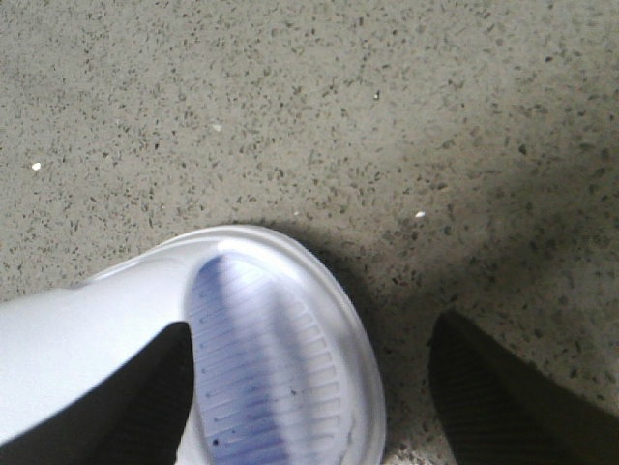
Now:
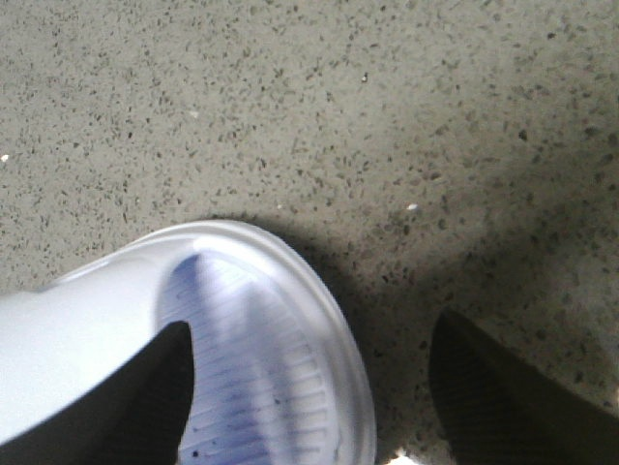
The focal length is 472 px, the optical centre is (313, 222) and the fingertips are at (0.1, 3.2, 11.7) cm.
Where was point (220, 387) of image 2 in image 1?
[240, 380]
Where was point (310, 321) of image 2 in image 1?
[326, 317]
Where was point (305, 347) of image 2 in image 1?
[321, 341]
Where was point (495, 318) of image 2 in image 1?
[497, 317]
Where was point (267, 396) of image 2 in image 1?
[284, 388]
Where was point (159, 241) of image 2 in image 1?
[186, 243]
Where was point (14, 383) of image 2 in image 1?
[54, 370]
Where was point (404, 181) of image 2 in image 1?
[413, 191]
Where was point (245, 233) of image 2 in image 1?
[265, 237]
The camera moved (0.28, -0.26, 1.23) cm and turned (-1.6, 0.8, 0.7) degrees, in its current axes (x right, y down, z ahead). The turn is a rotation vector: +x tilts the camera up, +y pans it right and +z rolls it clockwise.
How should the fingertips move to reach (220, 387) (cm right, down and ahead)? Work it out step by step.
Match in image 1: (240, 380)
Lens distortion: small
Corrected for the turn = (240, 380) rotated by (1.6, -0.8, -0.7) degrees = (236, 367)
Parallax in y = 367 - 387 = -20 px
Pixels from centre = 367 - 222 = 145 px
Depth = (focal length × move down - pixels from centre × move ahead) / parallax = (472 × (-0.26) - 145 × 1.23) / (-20) = (-122.72 - 178.35) / (-20) = -301.07 / (-20) = 15.1 cm
Right of the camera = (x - centre x) × depth / focal length = (220 - 313) × 15.1 / 472 = -3.0 cm
Down from the camera = (y - centre y) × depth / focal length = (387 - 222) × 15.1 / 472 = 5.3 cm
From the fingertips = (right, down, depth) - fingertips = (-3.0, 5.3, 15.1) - (0.1, 3.2, 11.7) = (-3.1, 2.1, 3.4) cm
Between the fingers? no
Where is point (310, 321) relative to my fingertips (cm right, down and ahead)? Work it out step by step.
Match in image 1: (326, 317)
Lens distortion: small
Corrected for the turn = (326, 317) rotated by (1.6, -0.8, -0.7) degrees = (320, 303)
Parallax in y = 303 - 321 = -18 px
Pixels from centre = 303 - 222 = 81 px
Depth = (focal length × move down - pixels from centre × move ahead) / parallax = (472 × (-0.26) - 81 × 1.23) / (-18) = (-122.72 - 99.63) / (-18) = -222.35 / (-18) = 12.4 cm
Right of the camera = (x - centre x) × depth / focal length = (310 - 313) × 12.4 / 472 = -0.1 cm
Down from the camera = (y - centre y) × depth / focal length = (321 - 222) × 12.4 / 472 = 2.6 cm
From the fingertips = (right, down, depth) - fingertips = (-0.1, 2.6, 12.4) - (0.1, 3.2, 11.7) = (-0.2, -0.6, 0.7) cm
Between the fingers? maybe
